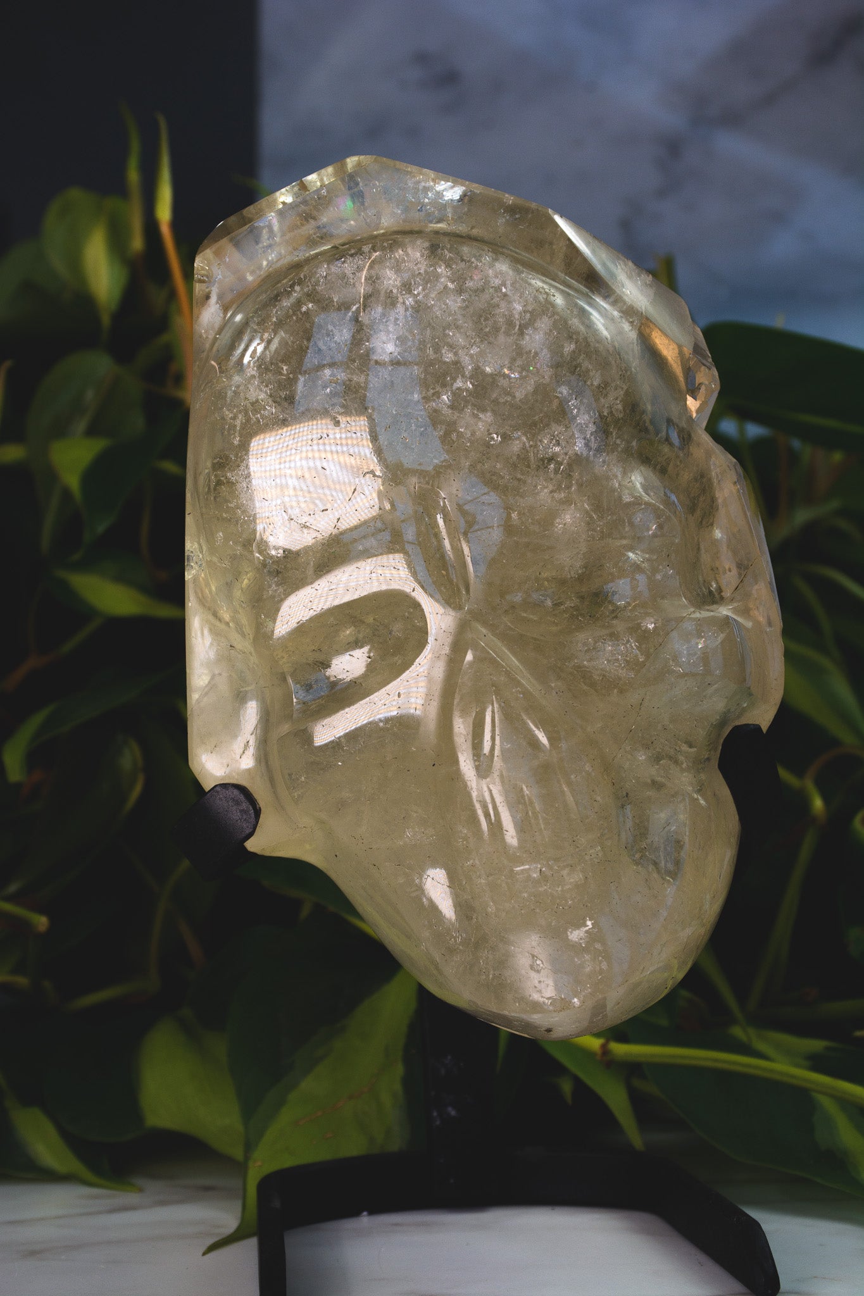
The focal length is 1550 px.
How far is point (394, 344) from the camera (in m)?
0.301
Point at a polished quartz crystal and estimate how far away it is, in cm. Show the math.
Position in the image: (471, 585)
Edge pixels: (361, 157), (588, 1025)
Size in the image = sqrt((588 - 361)^2 + (1025 - 157)^2) = 897 px
True size: about 17.3 cm
Depth = focal length * true size / size in the image = 1550 * 17.3 / 897 = 29.9 cm
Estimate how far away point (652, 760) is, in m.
0.300
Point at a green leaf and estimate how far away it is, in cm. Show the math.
Position in the image: (338, 1096)
Edge pixels: (221, 1245), (416, 983)
Size in the image = sqrt((416 - 221)^2 + (1245 - 983)^2) = 327 px
True size: about 7.5 cm
Depth = focal length * true size / size in the image = 1550 * 7.5 / 327 = 35.6 cm
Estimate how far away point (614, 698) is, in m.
0.300
